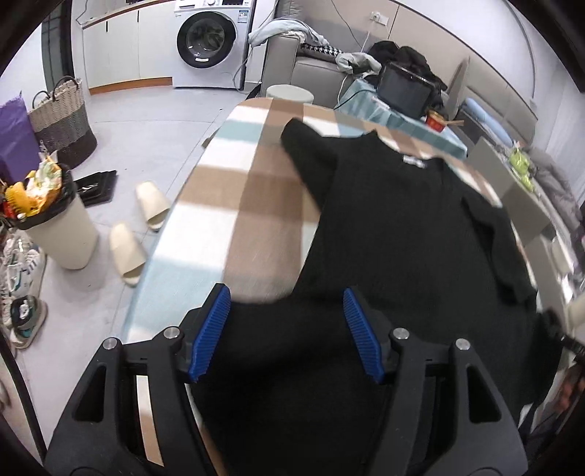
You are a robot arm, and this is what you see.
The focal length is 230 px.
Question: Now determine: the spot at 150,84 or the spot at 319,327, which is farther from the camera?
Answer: The spot at 150,84.

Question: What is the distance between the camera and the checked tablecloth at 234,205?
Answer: 217 mm.

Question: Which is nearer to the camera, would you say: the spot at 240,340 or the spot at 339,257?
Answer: The spot at 240,340.

